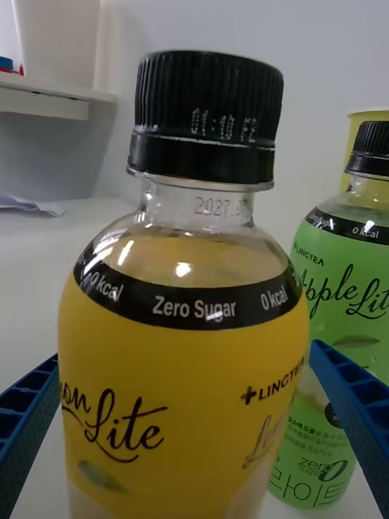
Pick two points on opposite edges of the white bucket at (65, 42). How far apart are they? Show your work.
Physical size ~ 16.9 cm
Edge pixels: (20, 44), (96, 44)
Size in pixels = 96 - 20 = 76 px
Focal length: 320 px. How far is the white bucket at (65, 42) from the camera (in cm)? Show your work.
Distance from the camera = focal length * physical size / size in pixels = 320 * 16.9 / 76 = 71.2 cm
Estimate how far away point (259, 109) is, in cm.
5.8
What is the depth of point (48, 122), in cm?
100.1
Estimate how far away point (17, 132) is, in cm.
114.0
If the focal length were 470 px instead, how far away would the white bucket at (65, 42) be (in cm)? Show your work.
Distance from the camera = focal length * physical size / size in pixels = 470 * 16.9 / 76 = 104.5 cm
